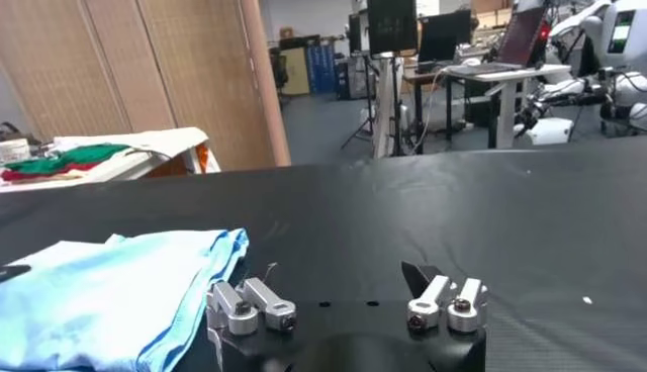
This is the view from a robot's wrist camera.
<question>From the camera's point of view, is the folded shirt at pixel x=111, y=292 more than 0.15 m away? Format: JSON</question>
<answer>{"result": true}</answer>
<question>Need depth of the surface at x=377, y=54 from the camera. Answer in metres. Format: JSON</question>
<answer>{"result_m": 2.21}</answer>
<question>How far is the surface at x=76, y=238 from the folded shirt at pixel x=111, y=292, in metres? Format: JSON</question>
<answer>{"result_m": 0.28}</answer>
<question>What's the distance to the surface at x=239, y=160 from the camera position, in metres? Format: JSON</question>
<answer>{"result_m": 2.08}</answer>
<question>Quick one: depth of the surface at x=324, y=74, in metres? Format: JSON</question>
<answer>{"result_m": 6.23}</answer>
<question>From the camera's point of view, which is nearer: the surface at x=106, y=27 or the surface at x=76, y=238? Format: JSON</question>
<answer>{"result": "surface at x=76, y=238"}</answer>
<question>Given the surface at x=283, y=164 and the surface at x=491, y=238, return the one closer to the camera. Format: JSON</question>
<answer>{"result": "surface at x=491, y=238"}</answer>
<question>What's the length of the vector from the surface at x=324, y=74 to the surface at x=283, y=164, in metres? Format: JSON</question>
<answer>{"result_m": 4.95}</answer>
